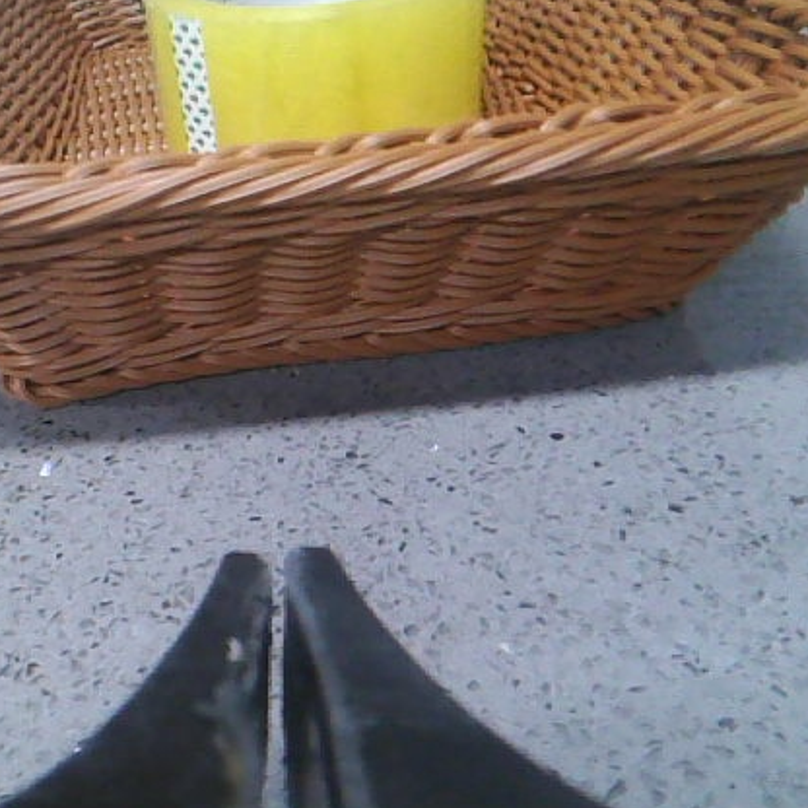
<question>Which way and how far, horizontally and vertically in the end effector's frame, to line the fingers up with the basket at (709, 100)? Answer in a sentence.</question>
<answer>To line the gripper up with the basket at (709, 100) in its own frame, it should move 8.5 centimeters right and 6.0 centimeters up.</answer>
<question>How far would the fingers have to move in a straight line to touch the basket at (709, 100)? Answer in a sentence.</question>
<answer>Distance from the claw tips to the basket is estimated at 13.8 centimeters.</answer>
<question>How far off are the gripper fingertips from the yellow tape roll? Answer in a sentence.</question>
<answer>Measured from the fingertips, the yellow tape roll is 20.4 centimeters away.</answer>
